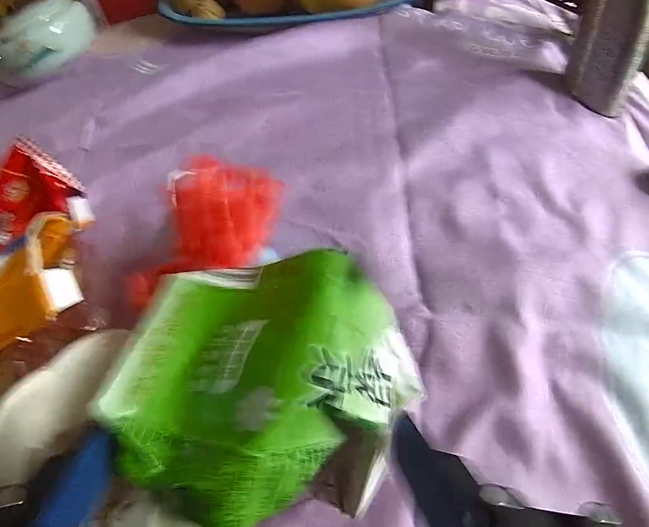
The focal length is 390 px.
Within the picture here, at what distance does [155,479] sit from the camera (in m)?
0.080

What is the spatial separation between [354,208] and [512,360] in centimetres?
11.2

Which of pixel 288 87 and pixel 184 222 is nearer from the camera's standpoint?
pixel 184 222

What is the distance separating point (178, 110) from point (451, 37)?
0.899ft

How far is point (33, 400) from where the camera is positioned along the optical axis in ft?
0.355

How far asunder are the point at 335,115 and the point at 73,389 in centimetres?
22.8

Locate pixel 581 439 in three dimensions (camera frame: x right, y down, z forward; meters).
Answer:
(0.127, 0.076, 0.145)

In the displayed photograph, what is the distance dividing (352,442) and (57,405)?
0.345 feet

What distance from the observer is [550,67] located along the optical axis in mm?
320

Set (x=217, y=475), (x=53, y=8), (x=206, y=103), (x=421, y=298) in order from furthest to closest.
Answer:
(x=53, y=8), (x=206, y=103), (x=421, y=298), (x=217, y=475)

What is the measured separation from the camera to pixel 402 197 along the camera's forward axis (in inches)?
8.59

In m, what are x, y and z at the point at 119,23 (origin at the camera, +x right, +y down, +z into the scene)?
(-0.255, -0.339, 0.410)

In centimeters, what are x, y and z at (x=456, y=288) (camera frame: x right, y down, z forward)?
(6.6, 1.1, 18.7)

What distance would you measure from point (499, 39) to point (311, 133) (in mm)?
275

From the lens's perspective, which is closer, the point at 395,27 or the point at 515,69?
the point at 515,69

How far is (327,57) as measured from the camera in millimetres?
304

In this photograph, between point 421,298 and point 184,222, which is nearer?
point 184,222

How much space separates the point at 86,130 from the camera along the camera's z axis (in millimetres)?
267

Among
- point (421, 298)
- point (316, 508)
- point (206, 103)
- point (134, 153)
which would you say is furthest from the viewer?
point (206, 103)

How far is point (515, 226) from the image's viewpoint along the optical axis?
0.682 ft

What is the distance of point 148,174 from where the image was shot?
0.234 m

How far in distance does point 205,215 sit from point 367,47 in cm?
26.8

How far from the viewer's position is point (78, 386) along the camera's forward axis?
11.9 centimetres
